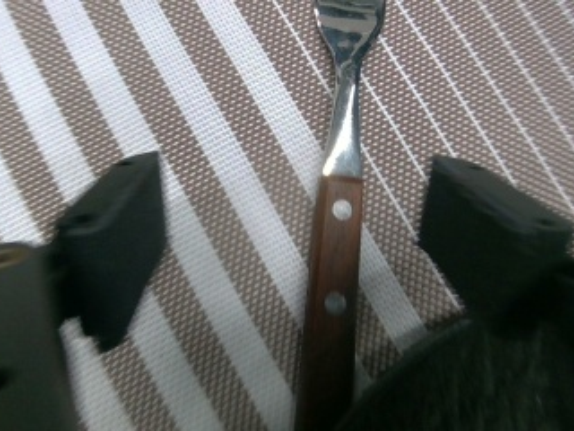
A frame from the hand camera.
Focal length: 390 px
1. Which one is closer to the lens, the point at (320, 139) or the fork at (330, 270), in this image? Tell me briefly.
The fork at (330, 270), I think.
2. I want to know how far the point at (160, 114) is from the camera. Use mm. Tell me briefly.
119 mm or so.
3. Estimate depth: the brown-and-white striped placemat at (183, 106). Use mm. Tell me briefly.
It's roughly 120 mm from the lens.
4. Checking: how far is the point at (146, 182) from my camera right now? Use mm. Tell me briefly.
I'd say 88 mm.
